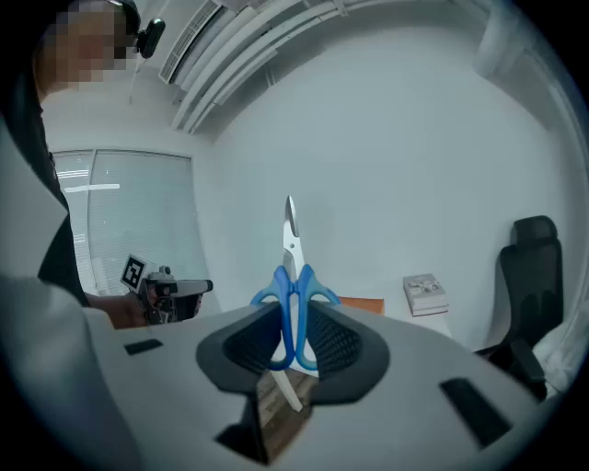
In this image, the depth of the box at (364, 305) is roughly 57 cm.
In this image, the depth of the spot at (225, 201) is roughly 140 cm.
In this image, the depth of the spot at (254, 168) is roughly 113 cm.
